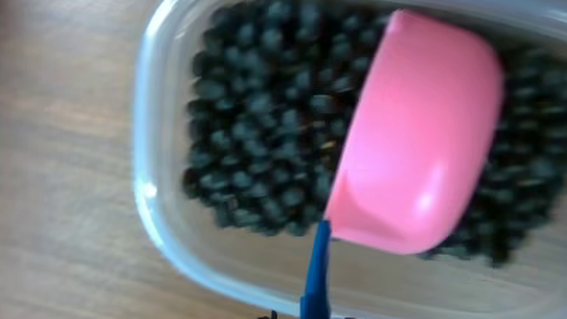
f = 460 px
Between the pink scoop and the bowl at (445, 301), the greater distance from the camera belongs to the bowl.
The estimate for the length of the pink scoop is 78 mm.
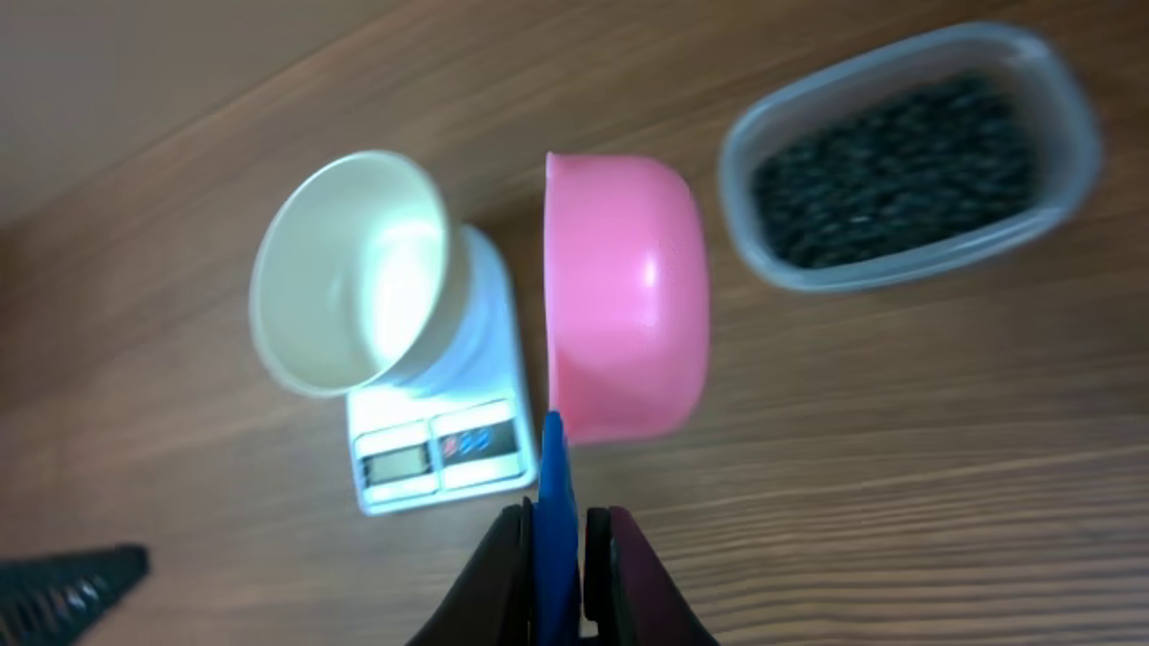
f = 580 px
Between the bowl at (999, 51) and the white scale, the greater distance from the camera belongs to the white scale.
The estimate for the length of the pink plastic scoop is 60 mm.
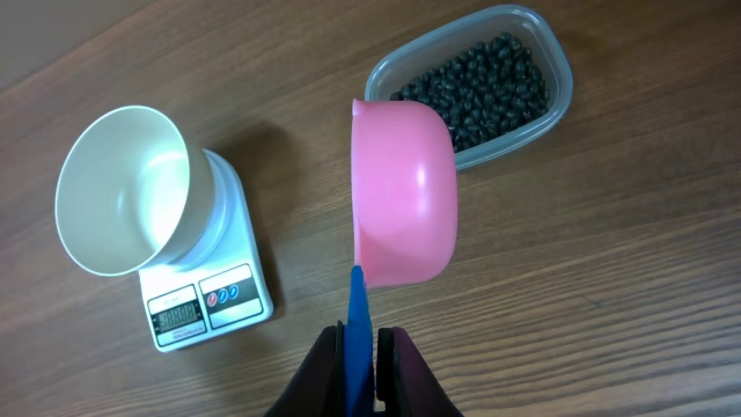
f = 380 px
Between the display and the bowl at (438, 45), the greater distance from the camera belongs to the display.
